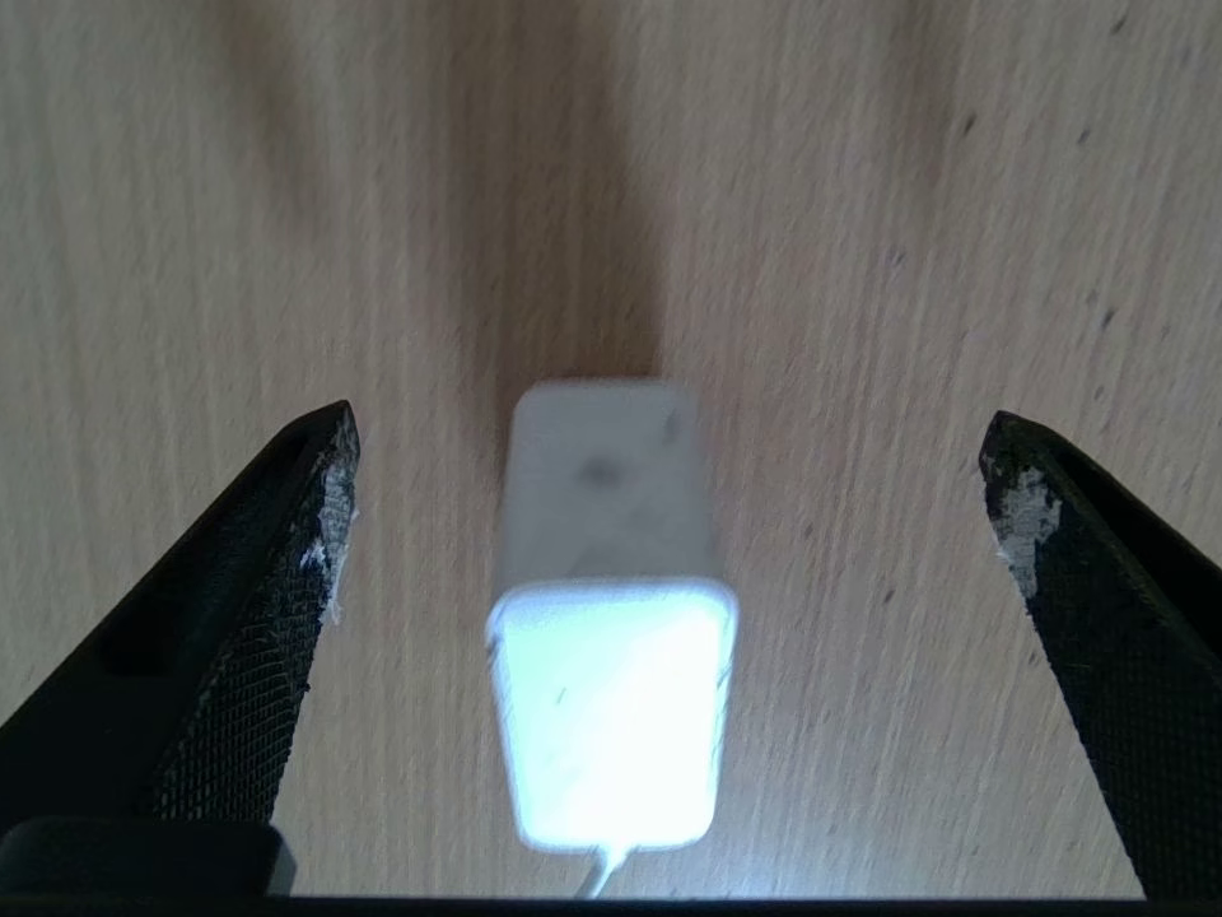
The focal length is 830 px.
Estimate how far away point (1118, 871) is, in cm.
19.5
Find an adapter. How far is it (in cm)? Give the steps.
Position in the image: (612, 637)
Edges: (488, 638), (736, 638)
Size in pixels = 736 − 488 = 248 px
Actual size ≈ 3.2 cm
Depth = focal length × actual size / size in pixels = 830 × 3.2 / 248 = 10.7 cm
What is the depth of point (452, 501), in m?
0.18
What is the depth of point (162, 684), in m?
0.07
